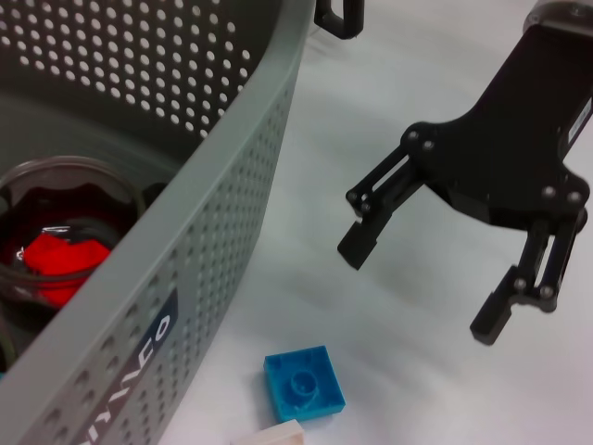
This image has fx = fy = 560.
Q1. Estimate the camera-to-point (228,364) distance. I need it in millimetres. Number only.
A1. 281

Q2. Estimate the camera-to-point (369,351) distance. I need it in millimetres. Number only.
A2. 299

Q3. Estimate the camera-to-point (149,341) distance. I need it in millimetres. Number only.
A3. 166

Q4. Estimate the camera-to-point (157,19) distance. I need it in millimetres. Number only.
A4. 293

